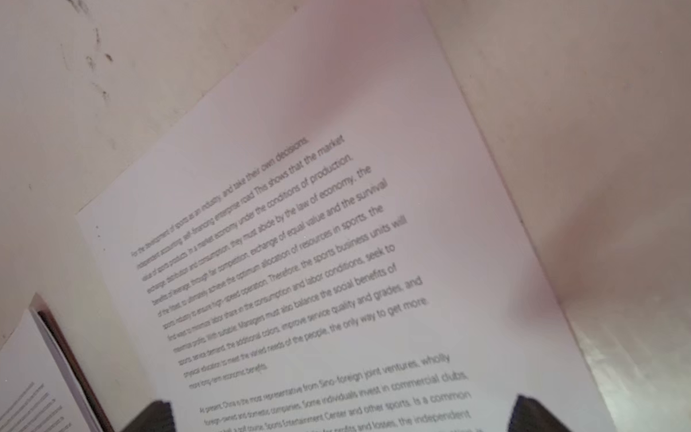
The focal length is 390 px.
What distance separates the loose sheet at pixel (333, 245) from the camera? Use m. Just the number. 0.142
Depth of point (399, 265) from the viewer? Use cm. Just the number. 13.2
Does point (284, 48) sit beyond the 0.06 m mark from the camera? Yes.
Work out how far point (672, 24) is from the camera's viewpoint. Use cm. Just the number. 8.7
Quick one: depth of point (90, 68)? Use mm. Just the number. 184
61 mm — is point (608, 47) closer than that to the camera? No.
